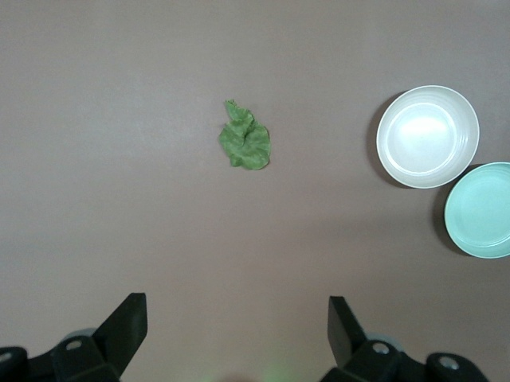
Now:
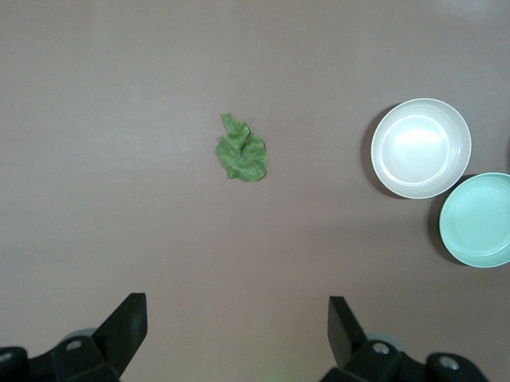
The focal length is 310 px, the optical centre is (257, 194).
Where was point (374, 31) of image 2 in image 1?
[382, 16]
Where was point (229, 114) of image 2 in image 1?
[233, 101]
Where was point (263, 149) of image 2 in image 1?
[266, 136]
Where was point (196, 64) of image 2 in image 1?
[199, 50]
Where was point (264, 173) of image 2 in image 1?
[267, 162]
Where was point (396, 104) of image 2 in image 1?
[403, 91]
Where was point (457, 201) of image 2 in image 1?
[463, 191]
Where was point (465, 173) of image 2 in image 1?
[472, 162]
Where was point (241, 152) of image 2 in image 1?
[245, 139]
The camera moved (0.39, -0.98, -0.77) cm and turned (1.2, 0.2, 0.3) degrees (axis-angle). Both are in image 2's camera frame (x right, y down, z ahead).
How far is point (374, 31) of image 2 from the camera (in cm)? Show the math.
Same point in image 1: (382, 16)
Lens distortion: small
With the camera's turn undone = (382, 16) rotated by (-1.2, -0.2, -0.3) degrees = (378, 24)
Disparity in y = 24 - 31 = -7 px, too small to triangulate
Estimated depth ≈ 60.3 cm
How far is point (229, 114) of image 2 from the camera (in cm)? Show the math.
Same point in image 1: (233, 101)
Lens distortion: small
With the camera's turn undone = (233, 101) rotated by (-1.2, -0.2, -0.3) degrees = (232, 108)
Disparity in y = 108 - 114 = -6 px, too small to triangulate
Estimated depth ≈ 62.5 cm
